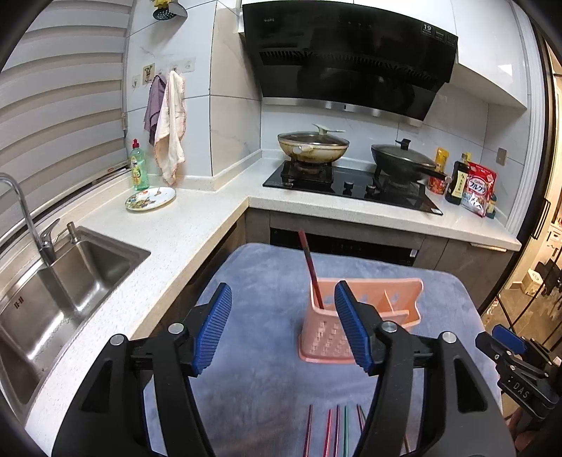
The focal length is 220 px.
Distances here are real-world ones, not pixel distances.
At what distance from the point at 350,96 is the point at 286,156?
50.4cm

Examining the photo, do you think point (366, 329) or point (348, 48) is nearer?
point (366, 329)

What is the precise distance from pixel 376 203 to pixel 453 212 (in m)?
0.43

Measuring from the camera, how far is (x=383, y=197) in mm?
799

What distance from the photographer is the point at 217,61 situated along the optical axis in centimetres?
56.4

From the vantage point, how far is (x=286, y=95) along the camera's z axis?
97.9 cm

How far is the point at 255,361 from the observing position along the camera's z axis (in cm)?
31.1

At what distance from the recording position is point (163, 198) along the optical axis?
683 millimetres

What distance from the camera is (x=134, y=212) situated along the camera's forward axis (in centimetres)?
61.6

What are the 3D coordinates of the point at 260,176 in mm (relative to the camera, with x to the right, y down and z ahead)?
(-92, -230, 933)

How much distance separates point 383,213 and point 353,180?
0.32 m

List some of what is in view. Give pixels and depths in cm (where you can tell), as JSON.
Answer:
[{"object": "steel sink", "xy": [52, 292]}, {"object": "plate", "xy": [151, 198], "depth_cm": 68.7}]

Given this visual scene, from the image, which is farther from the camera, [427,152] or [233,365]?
[427,152]

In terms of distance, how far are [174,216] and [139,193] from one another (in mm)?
269

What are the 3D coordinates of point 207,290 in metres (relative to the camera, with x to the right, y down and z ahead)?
(-0.164, 0.138, 0.446)

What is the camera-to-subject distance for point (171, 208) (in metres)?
0.65

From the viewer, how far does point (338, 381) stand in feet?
0.92
